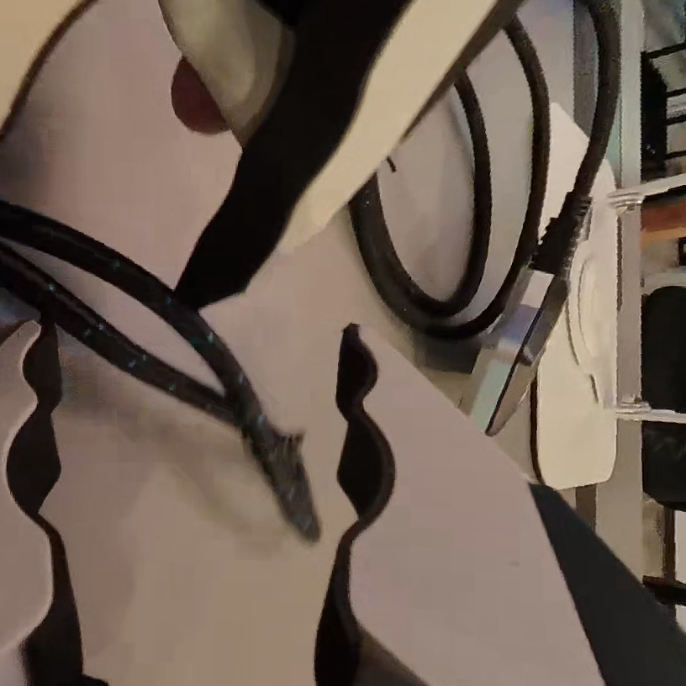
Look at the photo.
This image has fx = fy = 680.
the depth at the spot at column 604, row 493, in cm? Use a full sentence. From the viewpoint of this photo, the spot at column 604, row 493 is 53.1 centimeters away.
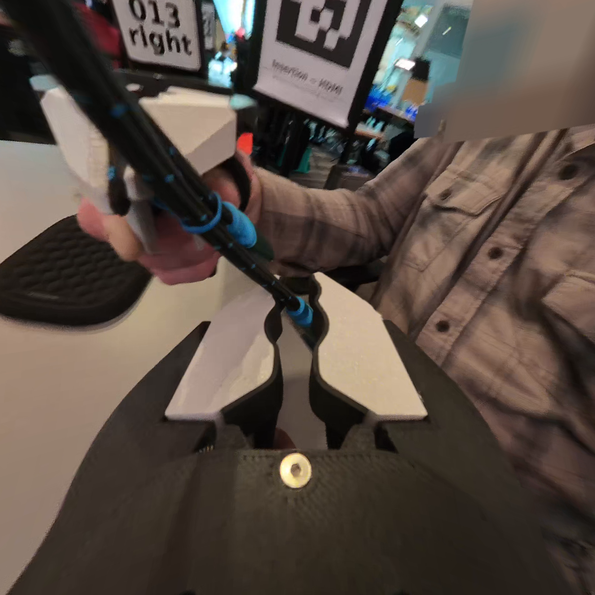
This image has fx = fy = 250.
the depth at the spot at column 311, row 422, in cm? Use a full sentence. From the viewpoint of this photo, the spot at column 311, row 422 is 25.5 centimeters away.
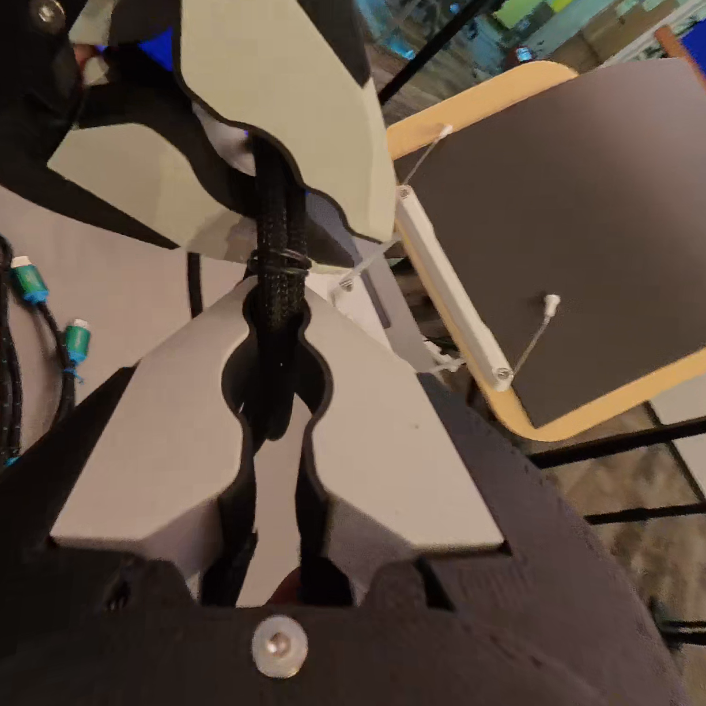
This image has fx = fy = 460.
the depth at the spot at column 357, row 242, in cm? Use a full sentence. From the viewpoint of this photo, the spot at column 357, row 242 is 70.5 centimeters away.
